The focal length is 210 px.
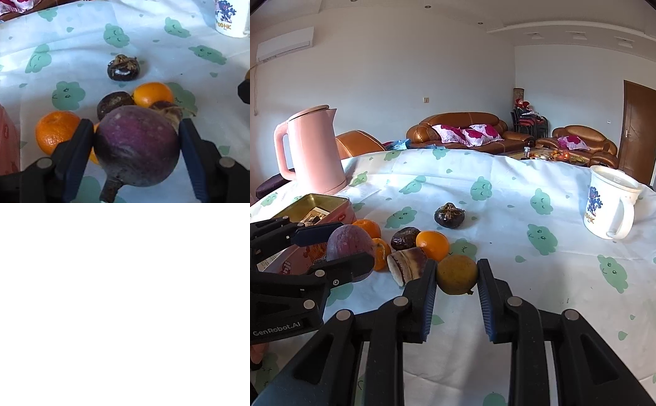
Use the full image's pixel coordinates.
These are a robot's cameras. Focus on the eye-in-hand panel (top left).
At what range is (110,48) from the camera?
13.27 inches

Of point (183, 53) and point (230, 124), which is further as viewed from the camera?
point (183, 53)

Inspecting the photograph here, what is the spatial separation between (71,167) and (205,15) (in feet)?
1.41

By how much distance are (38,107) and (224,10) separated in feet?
1.15

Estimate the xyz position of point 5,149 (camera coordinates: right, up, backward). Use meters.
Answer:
(-0.107, -0.047, -0.159)

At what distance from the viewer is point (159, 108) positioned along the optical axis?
178mm

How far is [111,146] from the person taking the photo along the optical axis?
105 mm

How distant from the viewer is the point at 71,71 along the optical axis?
0.30 metres

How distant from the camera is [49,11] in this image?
0.36 m

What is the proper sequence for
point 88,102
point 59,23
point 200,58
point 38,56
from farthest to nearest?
1. point 59,23
2. point 38,56
3. point 200,58
4. point 88,102

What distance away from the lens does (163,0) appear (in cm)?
39.3

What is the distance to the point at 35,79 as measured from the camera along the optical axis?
0.29 metres

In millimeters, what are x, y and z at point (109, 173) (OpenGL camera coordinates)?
(-9, -40, -109)

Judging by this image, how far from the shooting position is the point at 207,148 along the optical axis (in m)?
0.09

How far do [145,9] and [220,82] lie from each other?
232mm

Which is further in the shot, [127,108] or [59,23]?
[59,23]

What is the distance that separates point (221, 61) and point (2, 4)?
243.4cm
